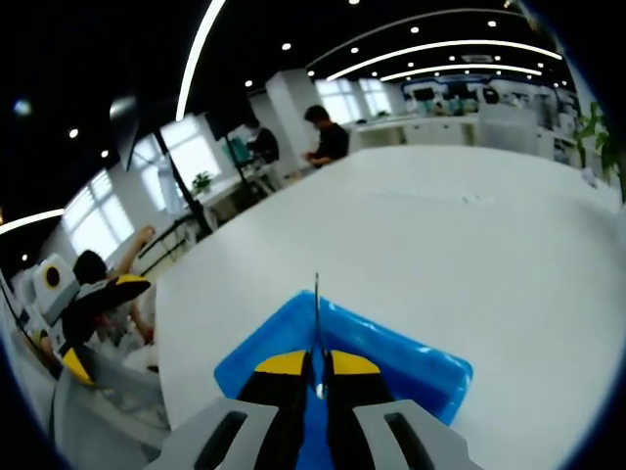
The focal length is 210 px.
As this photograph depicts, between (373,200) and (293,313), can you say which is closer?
(293,313)

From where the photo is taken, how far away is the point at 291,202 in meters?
0.631

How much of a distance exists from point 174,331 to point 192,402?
167mm

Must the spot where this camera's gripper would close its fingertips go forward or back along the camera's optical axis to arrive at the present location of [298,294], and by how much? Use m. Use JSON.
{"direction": "forward", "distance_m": 0.068}

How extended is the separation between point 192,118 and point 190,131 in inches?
10.73

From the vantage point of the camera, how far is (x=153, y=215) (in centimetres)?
282.4

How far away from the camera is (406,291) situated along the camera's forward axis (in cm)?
21.7

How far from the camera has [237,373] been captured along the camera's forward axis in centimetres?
15.3

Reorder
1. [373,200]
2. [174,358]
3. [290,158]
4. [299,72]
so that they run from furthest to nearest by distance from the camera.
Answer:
[290,158] > [299,72] > [373,200] > [174,358]

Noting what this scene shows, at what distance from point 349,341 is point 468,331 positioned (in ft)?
0.383

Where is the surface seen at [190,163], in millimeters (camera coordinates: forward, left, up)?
(3052, 2291, 1604)

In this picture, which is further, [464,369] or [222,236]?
[222,236]

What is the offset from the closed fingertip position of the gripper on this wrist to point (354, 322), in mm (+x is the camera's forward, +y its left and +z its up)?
(27, -26, 6)

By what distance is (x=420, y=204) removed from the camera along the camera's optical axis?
1.184ft

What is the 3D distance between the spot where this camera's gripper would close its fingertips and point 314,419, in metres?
0.079

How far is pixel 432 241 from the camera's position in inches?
10.45

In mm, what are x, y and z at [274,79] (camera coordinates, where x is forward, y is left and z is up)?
(2716, 732, 3046)

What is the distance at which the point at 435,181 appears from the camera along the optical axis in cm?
42.5

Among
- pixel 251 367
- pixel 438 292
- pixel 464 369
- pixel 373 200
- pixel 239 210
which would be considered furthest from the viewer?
pixel 239 210

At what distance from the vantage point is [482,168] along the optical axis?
0.406 meters

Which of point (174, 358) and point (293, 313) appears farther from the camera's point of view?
point (174, 358)

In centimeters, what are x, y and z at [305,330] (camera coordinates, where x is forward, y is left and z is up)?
(20.3, 1.0, -8.2)

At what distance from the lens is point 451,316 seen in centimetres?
16.7

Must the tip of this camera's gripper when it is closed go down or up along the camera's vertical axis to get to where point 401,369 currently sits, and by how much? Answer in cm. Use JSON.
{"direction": "down", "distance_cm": 3.4}

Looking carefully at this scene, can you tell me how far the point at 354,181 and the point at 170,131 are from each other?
3979mm

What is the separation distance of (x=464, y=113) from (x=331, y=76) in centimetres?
319.6

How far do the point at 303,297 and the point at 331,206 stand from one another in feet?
1.121
